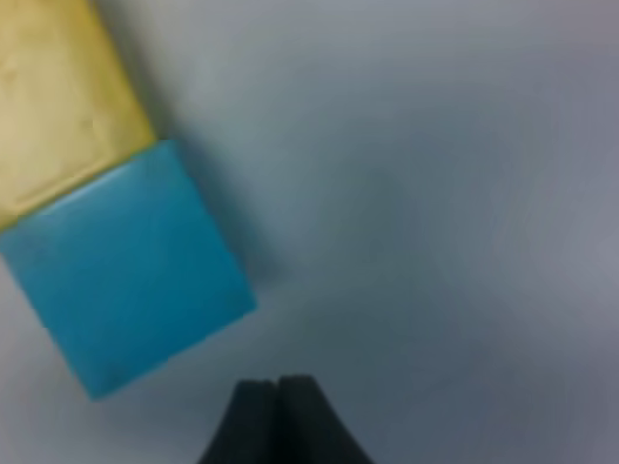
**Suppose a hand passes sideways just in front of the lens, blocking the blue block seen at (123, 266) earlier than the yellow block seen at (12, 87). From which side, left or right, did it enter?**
right

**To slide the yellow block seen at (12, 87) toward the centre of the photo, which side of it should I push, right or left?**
left

